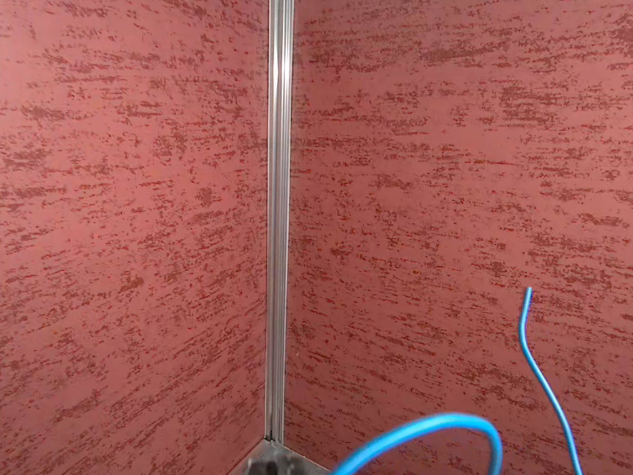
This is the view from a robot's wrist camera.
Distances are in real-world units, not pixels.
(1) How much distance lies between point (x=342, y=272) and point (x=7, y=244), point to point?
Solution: 58.0 cm
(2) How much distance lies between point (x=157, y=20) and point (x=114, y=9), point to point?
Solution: 7.1 cm
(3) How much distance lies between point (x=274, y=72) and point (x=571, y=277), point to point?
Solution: 59.8 cm
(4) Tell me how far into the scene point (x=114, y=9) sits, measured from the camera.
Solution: 50.2 cm
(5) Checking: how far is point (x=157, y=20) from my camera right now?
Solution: 56.4 cm
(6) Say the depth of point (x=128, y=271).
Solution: 58.5 cm
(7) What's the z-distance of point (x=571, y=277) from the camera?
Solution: 67.1 cm
